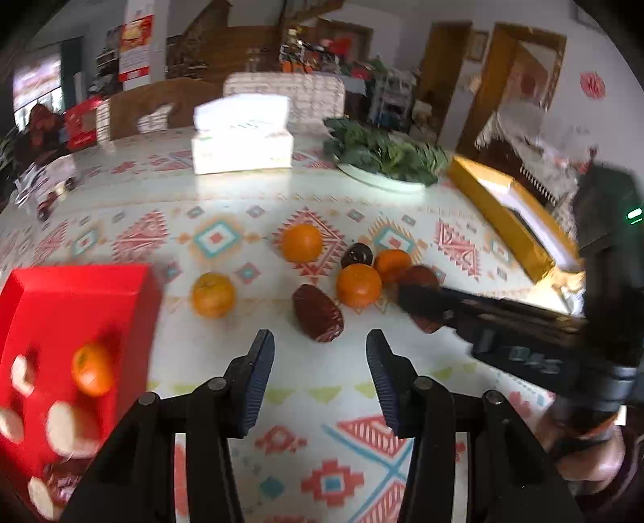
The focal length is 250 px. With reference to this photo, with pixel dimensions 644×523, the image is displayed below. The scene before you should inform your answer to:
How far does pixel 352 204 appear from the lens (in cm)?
29.5

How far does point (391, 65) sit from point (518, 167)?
3479 millimetres

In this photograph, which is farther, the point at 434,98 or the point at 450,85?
the point at 434,98

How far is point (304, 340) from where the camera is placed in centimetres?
16.9

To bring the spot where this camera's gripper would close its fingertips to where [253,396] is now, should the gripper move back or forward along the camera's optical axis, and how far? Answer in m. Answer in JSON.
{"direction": "back", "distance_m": 0.053}

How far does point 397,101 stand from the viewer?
2966 mm

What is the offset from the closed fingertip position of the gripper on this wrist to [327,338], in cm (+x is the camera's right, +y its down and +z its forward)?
(0.4, 0.8, 2.4)

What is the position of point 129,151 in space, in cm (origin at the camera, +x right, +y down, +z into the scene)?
(-41.3, -25.9, 36.5)

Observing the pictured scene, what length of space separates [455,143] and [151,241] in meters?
3.057

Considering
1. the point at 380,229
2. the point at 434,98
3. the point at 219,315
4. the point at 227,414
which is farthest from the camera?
the point at 434,98

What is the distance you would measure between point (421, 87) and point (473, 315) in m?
3.999

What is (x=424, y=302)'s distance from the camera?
13.8 cm

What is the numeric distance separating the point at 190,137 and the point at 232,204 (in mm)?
309

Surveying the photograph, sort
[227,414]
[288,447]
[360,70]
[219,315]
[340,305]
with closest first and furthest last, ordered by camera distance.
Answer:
1. [227,414]
2. [288,447]
3. [219,315]
4. [340,305]
5. [360,70]

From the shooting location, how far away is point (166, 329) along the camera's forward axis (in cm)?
15.4

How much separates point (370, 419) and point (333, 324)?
69mm

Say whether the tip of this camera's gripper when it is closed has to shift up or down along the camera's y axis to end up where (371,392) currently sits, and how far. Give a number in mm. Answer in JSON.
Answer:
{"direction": "down", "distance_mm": 46}

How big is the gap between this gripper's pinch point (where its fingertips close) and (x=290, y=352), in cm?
4.2

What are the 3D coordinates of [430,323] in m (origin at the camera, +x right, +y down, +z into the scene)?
(0.069, 0.033, 0.143)

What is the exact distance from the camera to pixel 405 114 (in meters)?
3.073

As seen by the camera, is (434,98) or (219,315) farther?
(434,98)

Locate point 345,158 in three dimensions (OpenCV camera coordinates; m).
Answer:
(0.034, -0.159, 0.321)

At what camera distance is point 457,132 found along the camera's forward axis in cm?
221.0

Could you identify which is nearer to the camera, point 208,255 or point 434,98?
point 208,255

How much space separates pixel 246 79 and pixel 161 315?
779 millimetres

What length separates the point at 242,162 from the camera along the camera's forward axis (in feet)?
0.993

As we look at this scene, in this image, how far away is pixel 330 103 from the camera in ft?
2.306
